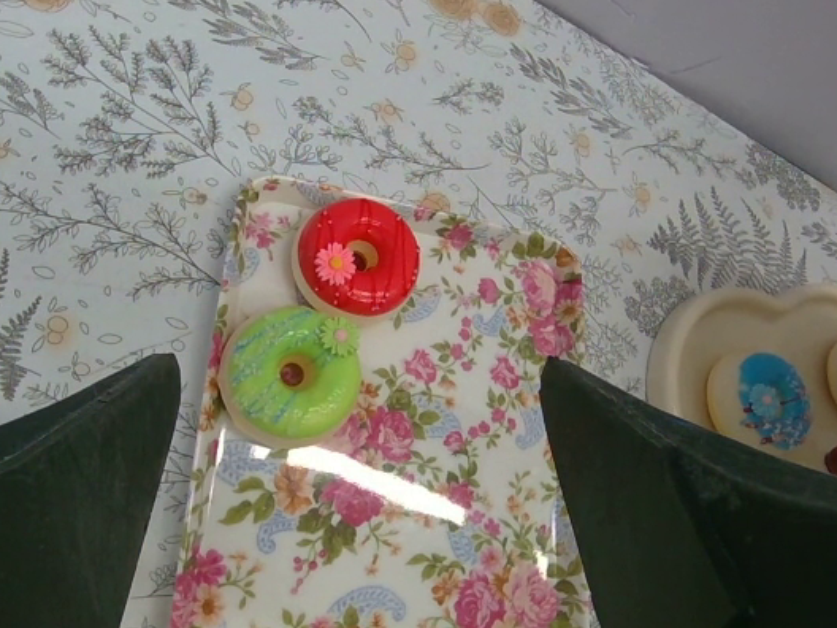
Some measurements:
Prompt: Calling sorted(objects, key=lambda o: o.y) on pixel coordinates with y pointing down, which is first, the red donut at 355,251 or the green donut at 292,370?
Response: the red donut

Prompt: If you rotated this photo by 180 degrees, would the red donut at 355,251 be the lower of the two, compared with the green donut at 292,370?
Response: yes

